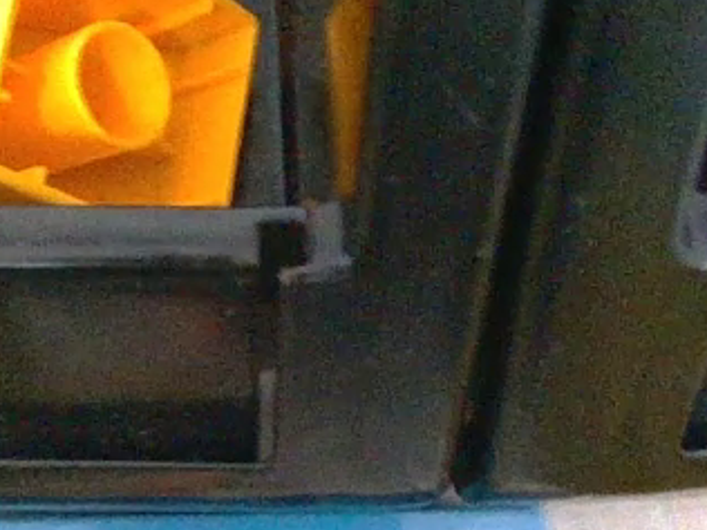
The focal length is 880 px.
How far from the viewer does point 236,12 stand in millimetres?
100

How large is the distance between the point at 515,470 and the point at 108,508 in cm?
3.7

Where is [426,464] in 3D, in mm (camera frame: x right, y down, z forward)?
(5, 15, 66)

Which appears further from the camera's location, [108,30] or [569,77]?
[108,30]

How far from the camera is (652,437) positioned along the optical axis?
0.215 ft

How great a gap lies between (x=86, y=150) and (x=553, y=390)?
0.051 m

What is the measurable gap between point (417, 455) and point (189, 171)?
4.6cm

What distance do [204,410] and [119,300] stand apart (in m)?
0.011

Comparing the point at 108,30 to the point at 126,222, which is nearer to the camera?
the point at 126,222

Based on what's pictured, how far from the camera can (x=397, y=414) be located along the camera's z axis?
6.3 centimetres

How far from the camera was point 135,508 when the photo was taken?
77 mm

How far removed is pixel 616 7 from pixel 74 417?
0.045 meters

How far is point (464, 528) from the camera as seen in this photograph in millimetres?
80

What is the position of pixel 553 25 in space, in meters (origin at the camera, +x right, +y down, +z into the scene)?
(0.011, -0.013, 0.050)

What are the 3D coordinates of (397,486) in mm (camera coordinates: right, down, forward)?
(3, 17, 67)

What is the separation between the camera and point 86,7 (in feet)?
0.302

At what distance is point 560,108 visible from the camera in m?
0.051

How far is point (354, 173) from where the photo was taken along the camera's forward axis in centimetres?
5.5

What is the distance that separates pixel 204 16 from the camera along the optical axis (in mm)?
98

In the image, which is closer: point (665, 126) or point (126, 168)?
point (665, 126)
